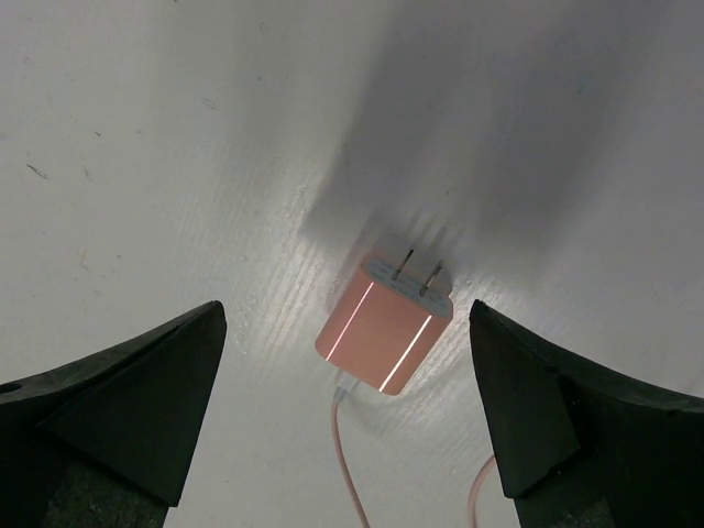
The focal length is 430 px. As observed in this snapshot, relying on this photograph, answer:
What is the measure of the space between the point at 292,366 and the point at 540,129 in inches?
6.07

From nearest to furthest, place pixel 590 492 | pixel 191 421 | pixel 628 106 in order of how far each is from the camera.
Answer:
pixel 590 492, pixel 191 421, pixel 628 106

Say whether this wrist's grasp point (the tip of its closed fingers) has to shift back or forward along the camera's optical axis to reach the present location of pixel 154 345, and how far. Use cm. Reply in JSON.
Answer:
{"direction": "back", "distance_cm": 4.6}

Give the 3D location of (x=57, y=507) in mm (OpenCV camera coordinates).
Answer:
(-52, 42, 73)

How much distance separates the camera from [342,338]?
17.3cm

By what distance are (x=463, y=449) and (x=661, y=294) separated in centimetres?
11.3

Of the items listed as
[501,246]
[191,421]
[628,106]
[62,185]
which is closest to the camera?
[191,421]

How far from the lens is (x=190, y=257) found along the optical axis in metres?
0.207

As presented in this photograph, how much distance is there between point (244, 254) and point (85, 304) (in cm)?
10.3

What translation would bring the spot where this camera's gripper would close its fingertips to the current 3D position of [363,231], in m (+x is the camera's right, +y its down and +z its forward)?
(0.007, -0.031, 0.035)

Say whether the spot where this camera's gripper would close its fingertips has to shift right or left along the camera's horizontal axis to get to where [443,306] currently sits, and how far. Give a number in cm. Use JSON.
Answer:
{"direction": "right", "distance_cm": 3.9}

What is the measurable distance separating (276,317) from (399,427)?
0.082 m

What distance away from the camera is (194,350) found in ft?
0.406

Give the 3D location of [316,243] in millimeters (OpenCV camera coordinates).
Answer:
(-20, -8, 191)

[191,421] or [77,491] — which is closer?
[77,491]

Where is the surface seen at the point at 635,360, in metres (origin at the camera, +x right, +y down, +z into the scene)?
(0.114, 0.041, 0.178)

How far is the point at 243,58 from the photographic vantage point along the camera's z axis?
17.0 centimetres

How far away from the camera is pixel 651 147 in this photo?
0.151 m

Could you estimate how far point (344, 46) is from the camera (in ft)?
0.527

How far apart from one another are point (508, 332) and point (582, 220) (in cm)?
7.7

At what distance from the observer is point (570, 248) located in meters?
0.169

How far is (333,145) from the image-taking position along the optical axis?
17.4 centimetres

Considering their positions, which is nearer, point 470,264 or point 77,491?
point 77,491

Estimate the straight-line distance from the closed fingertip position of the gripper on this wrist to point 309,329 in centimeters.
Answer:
6.2

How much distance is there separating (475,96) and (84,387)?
148 mm

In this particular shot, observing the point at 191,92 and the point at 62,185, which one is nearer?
the point at 191,92

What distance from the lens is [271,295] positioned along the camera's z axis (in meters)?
0.205
